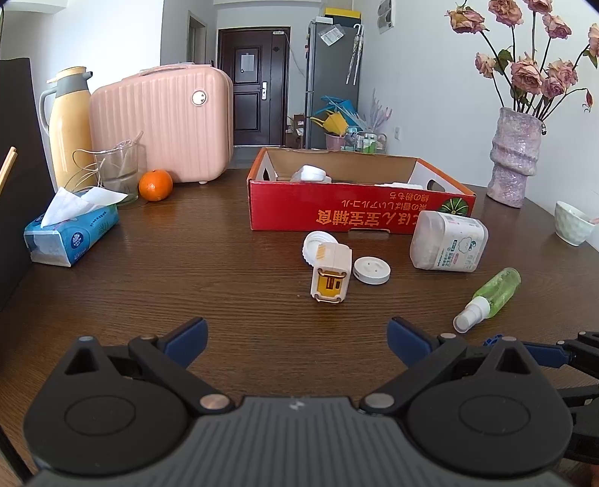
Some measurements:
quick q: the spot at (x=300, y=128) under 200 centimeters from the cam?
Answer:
Nope.
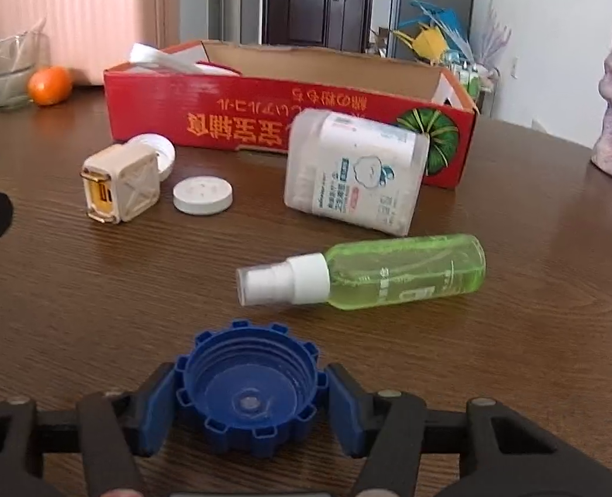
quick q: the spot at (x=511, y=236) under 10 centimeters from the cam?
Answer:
Nope.
